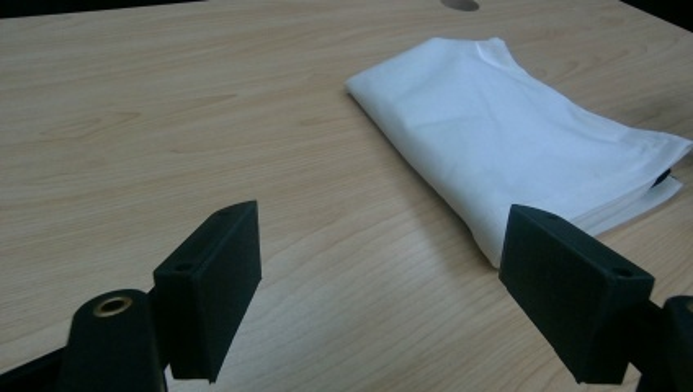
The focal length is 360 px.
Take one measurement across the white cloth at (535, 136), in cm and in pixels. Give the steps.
Physical size: about 17.9 cm
Endpoints: (455, 40), (610, 226)
Size in the image = sqrt((610 - 455)^2 + (226 - 40)^2) = 242 px
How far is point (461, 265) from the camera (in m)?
0.196
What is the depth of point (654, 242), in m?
0.216
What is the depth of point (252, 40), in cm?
35.0
